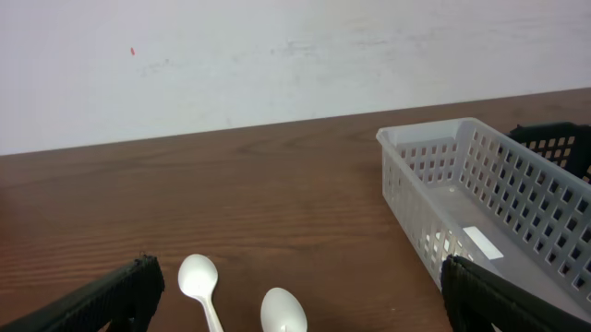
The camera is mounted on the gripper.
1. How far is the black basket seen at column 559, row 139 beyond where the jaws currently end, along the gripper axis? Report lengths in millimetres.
About 256 millimetres.
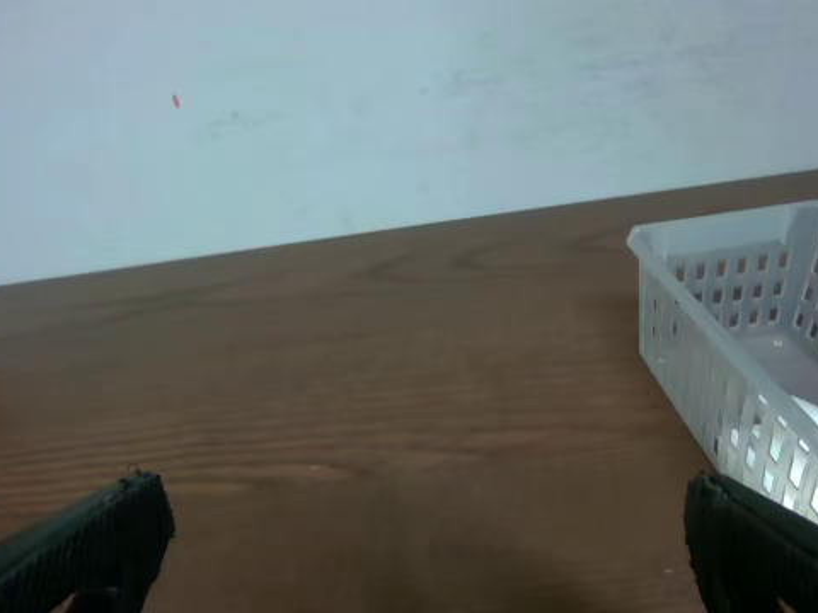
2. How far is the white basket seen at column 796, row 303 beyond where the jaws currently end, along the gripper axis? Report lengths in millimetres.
About 255 millimetres.
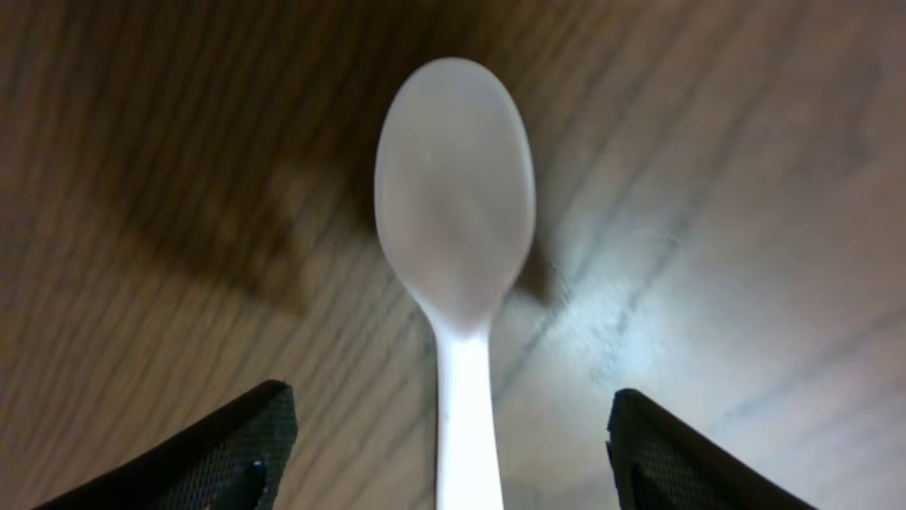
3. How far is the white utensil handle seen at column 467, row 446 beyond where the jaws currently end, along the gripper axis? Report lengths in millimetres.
About 23 millimetres.
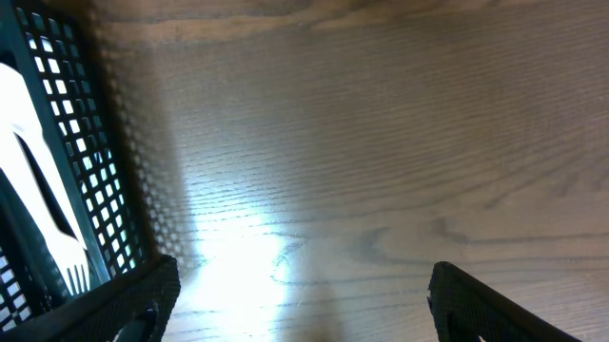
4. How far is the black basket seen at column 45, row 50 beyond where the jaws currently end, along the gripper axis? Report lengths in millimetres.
About 114 millimetres.
